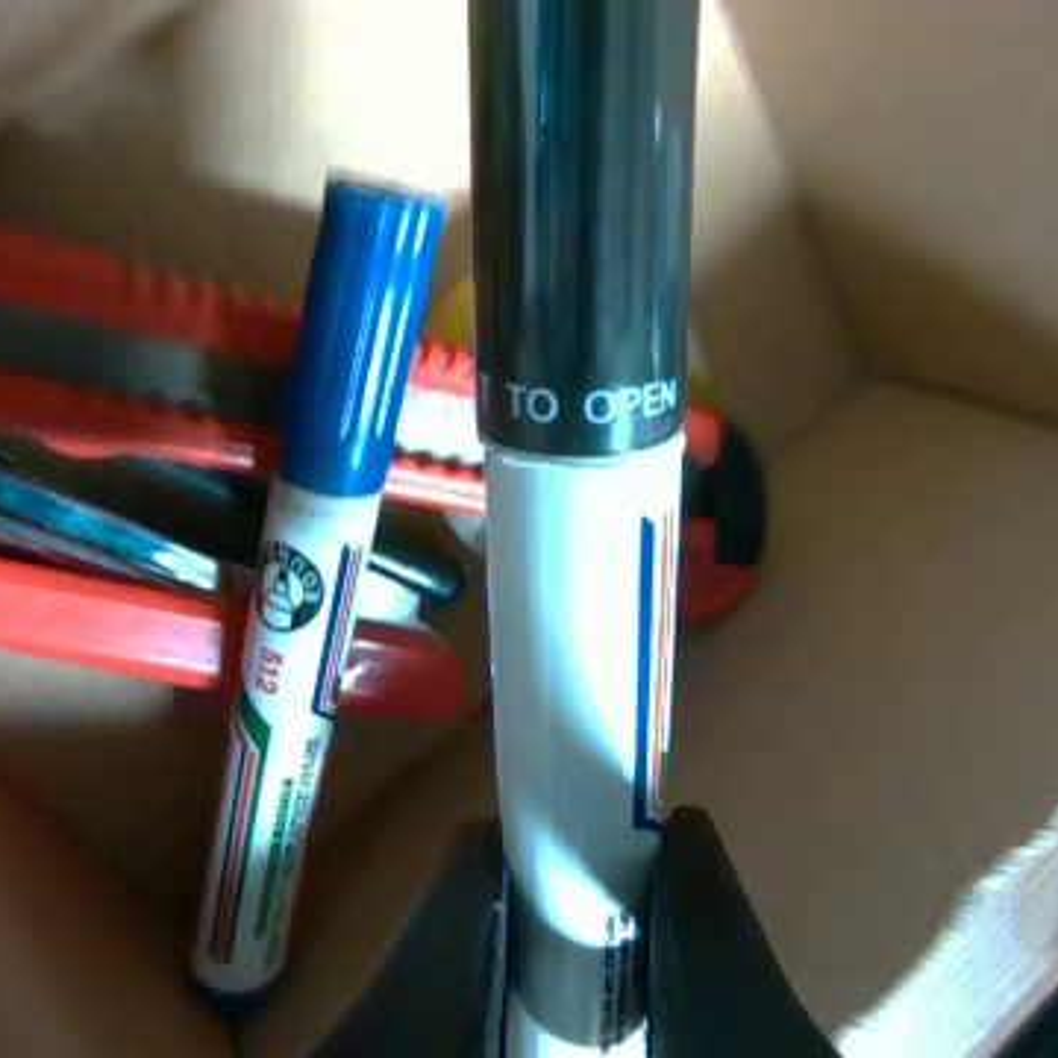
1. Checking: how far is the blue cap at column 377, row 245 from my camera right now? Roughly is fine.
The blue cap at column 377, row 245 sits about 11 cm away.
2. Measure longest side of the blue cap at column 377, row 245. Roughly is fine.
4 cm, roughly.
